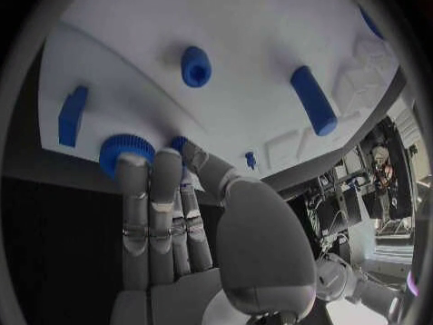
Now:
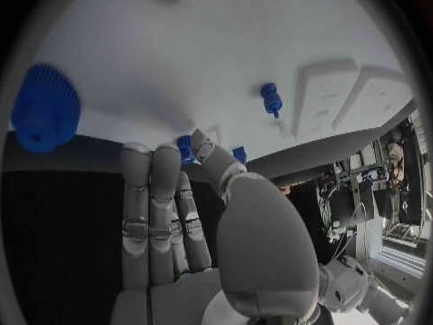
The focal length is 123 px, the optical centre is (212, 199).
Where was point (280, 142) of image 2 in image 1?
[261, 174]
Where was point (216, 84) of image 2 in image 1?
[223, 155]
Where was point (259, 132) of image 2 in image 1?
[246, 171]
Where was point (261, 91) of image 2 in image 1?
[245, 155]
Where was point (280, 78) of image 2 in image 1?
[255, 148]
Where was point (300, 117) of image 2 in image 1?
[270, 162]
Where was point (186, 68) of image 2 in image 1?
[211, 151]
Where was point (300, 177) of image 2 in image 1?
[288, 194]
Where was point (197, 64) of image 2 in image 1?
[216, 149]
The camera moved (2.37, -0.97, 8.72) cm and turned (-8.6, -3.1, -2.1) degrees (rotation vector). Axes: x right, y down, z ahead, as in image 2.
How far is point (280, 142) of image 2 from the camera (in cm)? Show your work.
Same point in image 1: (261, 174)
Lens distortion: too large to triangulate
Estimated depth ~ 17.0 cm
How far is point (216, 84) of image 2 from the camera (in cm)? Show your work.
Same point in image 1: (223, 155)
Lens distortion: too large to triangulate
Estimated depth ~ 7.0 cm
